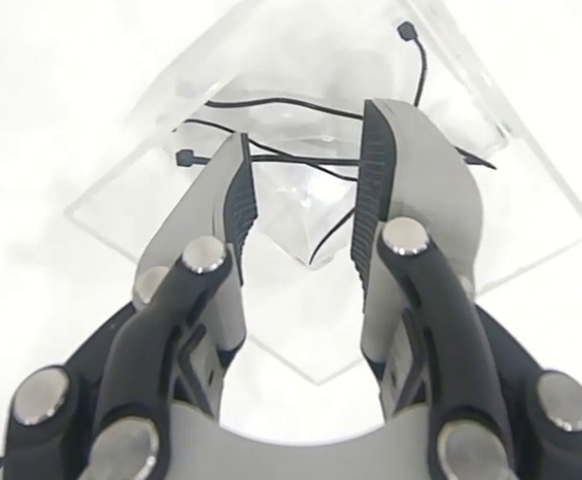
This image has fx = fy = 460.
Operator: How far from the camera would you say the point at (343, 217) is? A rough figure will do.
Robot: ~16 cm
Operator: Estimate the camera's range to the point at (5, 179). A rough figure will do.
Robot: ~15 cm
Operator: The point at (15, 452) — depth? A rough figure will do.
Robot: ~7 cm
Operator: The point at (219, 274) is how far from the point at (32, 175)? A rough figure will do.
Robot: ~10 cm
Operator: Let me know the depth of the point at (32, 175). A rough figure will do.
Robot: ~15 cm
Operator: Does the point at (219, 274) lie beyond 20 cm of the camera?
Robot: no
